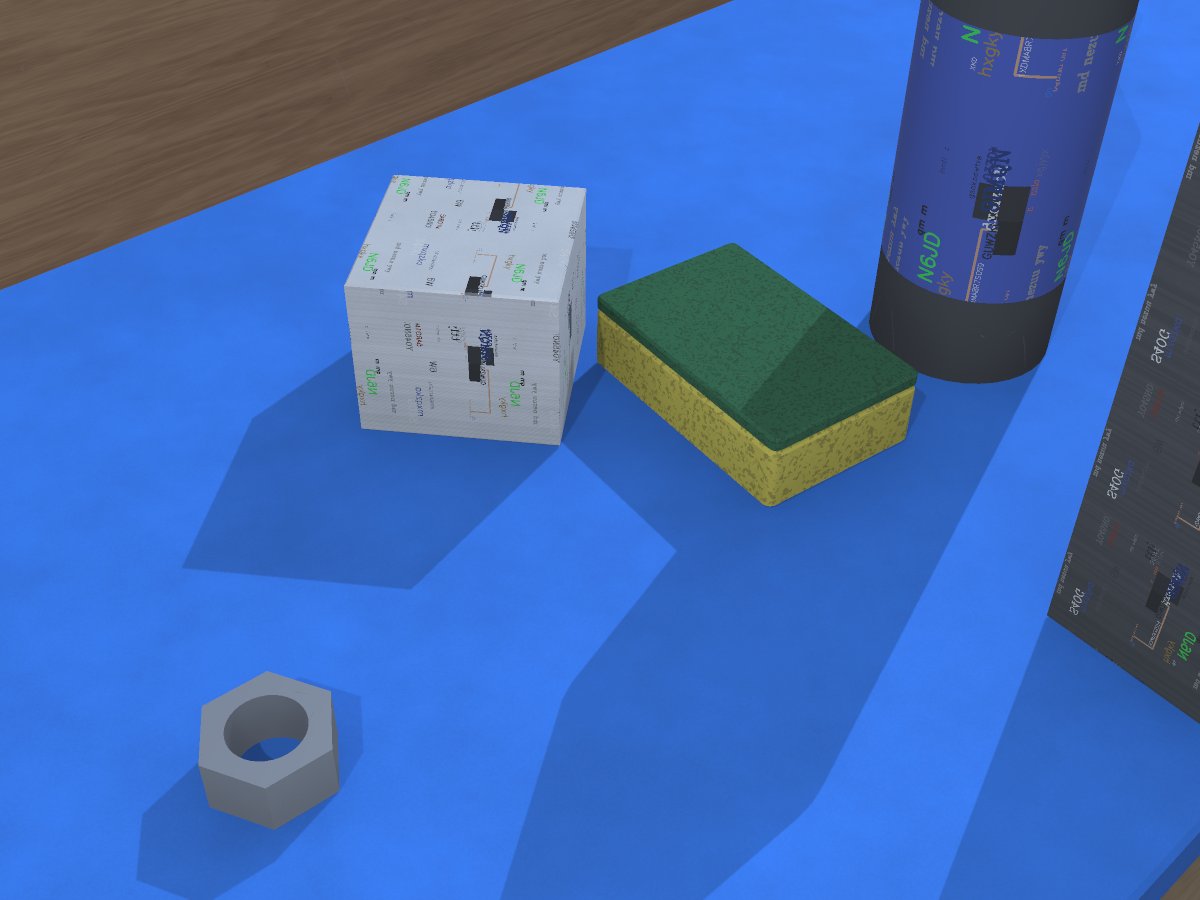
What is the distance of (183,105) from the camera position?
33.73 inches

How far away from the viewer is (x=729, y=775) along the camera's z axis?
1.457 ft

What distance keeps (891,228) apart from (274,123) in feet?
1.547

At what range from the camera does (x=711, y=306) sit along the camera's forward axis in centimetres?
57.5

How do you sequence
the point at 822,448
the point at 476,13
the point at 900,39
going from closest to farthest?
the point at 822,448 < the point at 900,39 < the point at 476,13

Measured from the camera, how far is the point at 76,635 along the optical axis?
484 millimetres

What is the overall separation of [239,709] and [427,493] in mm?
128

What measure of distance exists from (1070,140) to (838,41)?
339 mm

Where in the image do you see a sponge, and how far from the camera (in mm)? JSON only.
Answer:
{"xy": [754, 371], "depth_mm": 543}

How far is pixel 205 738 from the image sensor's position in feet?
1.401

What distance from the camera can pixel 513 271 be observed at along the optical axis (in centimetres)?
53.1

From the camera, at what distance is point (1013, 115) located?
51.7 cm

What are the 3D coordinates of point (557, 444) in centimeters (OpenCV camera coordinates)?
(-1.6, -0.2, 56.1)

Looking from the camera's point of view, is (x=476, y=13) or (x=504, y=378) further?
(x=476, y=13)

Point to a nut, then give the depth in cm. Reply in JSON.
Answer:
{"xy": [260, 721], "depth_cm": 44.6}

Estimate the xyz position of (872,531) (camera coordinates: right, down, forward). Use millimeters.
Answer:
(99, 30, 527)

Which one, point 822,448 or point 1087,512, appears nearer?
point 1087,512

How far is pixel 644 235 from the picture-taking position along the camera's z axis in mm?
678

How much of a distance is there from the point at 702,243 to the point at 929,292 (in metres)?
0.133
